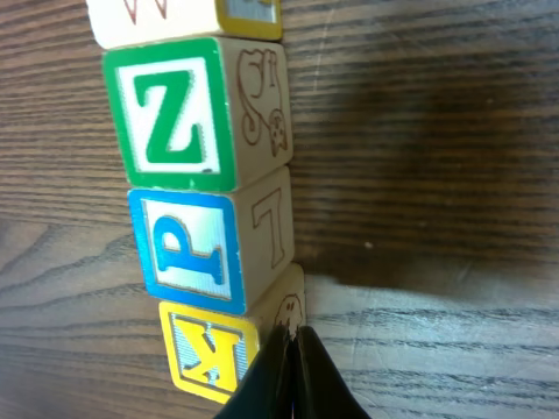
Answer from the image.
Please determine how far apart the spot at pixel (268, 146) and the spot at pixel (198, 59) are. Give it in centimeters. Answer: 2.5 centimeters
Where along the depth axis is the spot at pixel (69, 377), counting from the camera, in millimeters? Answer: 196 millimeters
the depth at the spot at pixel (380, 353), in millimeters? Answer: 112 millimeters
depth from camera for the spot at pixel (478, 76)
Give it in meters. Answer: 0.079 meters
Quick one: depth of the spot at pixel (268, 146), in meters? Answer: 0.088 meters
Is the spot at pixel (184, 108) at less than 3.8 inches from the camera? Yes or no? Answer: yes
